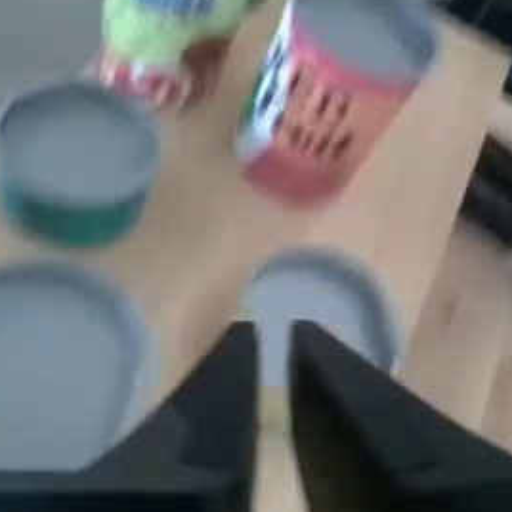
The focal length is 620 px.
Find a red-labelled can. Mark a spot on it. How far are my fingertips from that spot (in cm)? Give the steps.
Where the fingertips would meet: at (268, 353), depth ≈ 10.9 cm
Red-labelled can: at (331, 79), depth ≈ 23.4 cm
Ahead = object depth − fingertip depth = 23.4 − 10.9 = 12.5 cm
Right of the fingertips ≈ 3.6 cm
Down from the fingertips ≈ -8.3 cm
Distance = √(ahead² + right² + down²) = √(12.5² + 3.6² + (-8.3)²) = 15.4 cm
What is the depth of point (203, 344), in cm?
23.9
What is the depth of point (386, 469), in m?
0.06
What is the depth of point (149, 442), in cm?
6.4
